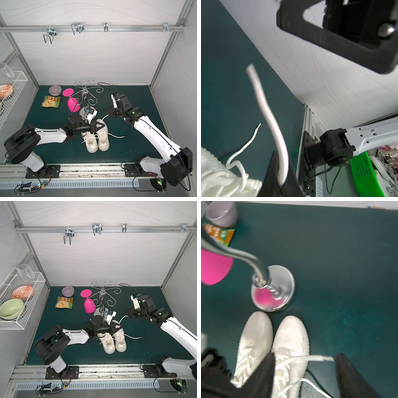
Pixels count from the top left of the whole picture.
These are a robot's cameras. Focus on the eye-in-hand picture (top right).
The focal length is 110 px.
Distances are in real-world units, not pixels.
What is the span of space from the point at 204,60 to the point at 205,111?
0.429ft

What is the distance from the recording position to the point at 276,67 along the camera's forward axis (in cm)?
60.1

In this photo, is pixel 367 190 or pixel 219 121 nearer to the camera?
pixel 219 121

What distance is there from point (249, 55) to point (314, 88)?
1.241 ft

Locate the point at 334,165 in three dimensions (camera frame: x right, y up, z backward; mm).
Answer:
(95, -177, -340)

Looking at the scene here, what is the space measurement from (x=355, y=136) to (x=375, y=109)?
0.401 m

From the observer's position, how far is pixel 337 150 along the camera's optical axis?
0.335 m

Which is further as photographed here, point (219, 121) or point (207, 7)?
point (207, 7)

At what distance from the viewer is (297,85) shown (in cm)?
63.9

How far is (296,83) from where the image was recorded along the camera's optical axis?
635 mm

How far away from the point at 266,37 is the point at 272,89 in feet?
0.933

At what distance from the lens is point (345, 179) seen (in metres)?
0.597

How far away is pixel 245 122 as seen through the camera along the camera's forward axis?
0.256m

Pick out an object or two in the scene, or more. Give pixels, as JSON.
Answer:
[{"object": "lace", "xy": [269, 119]}]

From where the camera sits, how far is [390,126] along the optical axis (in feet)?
1.134

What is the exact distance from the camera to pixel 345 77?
0.603 metres

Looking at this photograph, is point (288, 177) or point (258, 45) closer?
point (288, 177)

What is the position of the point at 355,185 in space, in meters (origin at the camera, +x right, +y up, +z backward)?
(0.274, -0.412, -0.625)
